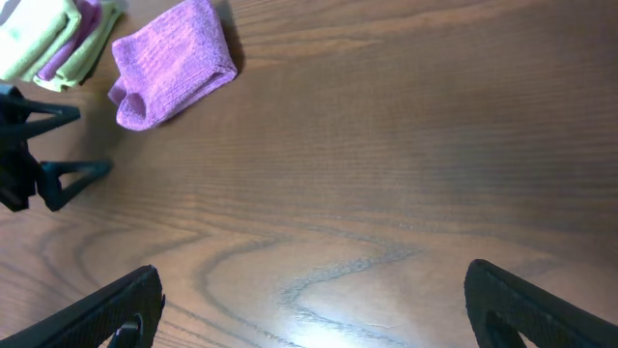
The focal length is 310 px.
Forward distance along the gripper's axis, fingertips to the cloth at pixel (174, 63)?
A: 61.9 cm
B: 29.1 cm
B: 29.1 cm
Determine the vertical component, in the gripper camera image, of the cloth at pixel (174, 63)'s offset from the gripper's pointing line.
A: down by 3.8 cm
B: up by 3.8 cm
B: up by 3.8 cm
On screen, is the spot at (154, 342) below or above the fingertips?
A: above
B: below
B: below
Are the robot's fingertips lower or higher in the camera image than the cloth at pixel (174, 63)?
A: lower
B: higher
A: lower
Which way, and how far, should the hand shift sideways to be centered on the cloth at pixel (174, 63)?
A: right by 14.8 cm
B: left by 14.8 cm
B: left by 14.8 cm
